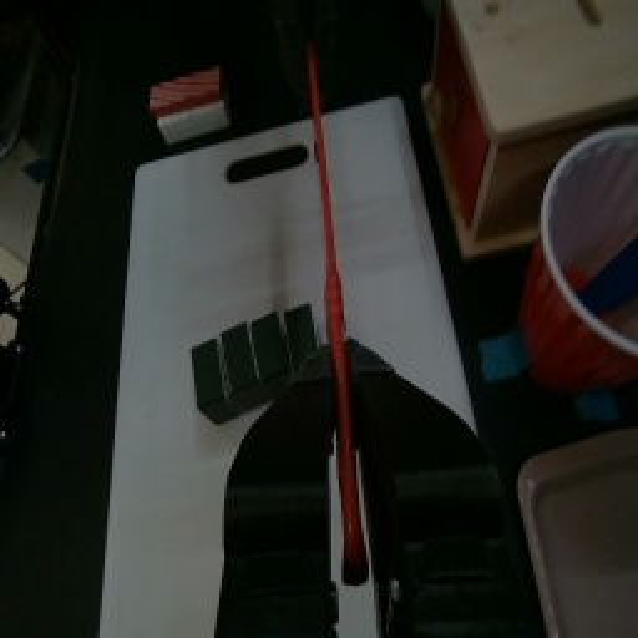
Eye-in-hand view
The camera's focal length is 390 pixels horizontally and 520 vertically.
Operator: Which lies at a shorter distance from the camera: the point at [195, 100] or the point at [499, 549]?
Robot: The point at [499, 549], I think.
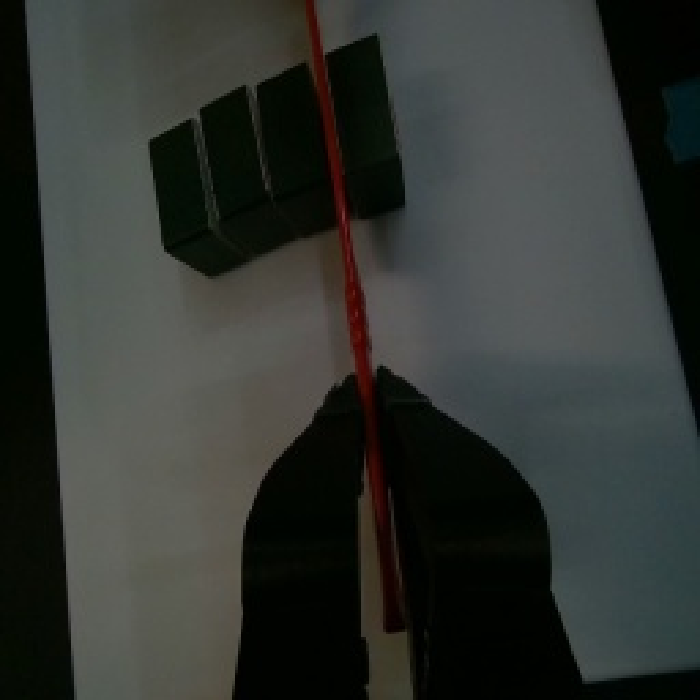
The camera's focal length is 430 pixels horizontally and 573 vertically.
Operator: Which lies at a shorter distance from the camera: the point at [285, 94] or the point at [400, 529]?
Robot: The point at [400, 529], I think.
